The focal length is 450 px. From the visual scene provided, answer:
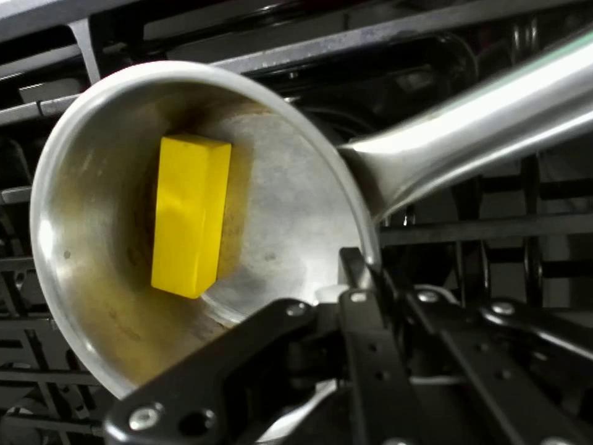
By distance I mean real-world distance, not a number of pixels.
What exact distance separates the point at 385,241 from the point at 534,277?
99 millimetres

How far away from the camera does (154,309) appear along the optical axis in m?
0.239

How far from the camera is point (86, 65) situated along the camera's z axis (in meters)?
0.273

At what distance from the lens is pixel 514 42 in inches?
9.25

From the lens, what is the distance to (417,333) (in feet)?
0.389

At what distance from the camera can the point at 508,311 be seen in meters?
0.118

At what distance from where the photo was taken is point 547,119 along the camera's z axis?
150 mm

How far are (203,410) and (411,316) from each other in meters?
0.062

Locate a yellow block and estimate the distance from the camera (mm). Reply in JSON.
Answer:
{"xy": [191, 217], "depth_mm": 220}

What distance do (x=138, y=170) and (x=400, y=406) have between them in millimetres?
188

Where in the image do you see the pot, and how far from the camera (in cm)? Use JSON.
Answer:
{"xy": [86, 235], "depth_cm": 22.0}

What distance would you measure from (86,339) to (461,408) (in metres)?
0.174

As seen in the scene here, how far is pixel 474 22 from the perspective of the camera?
21.4 cm

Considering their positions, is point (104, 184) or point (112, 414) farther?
point (104, 184)

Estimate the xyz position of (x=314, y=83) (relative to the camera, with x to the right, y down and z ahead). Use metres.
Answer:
(0.011, -0.086, 0.281)

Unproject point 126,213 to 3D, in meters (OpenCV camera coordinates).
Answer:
(-0.089, -0.005, 0.235)

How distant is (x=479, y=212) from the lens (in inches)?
10.53

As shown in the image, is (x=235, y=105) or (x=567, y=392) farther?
(x=235, y=105)
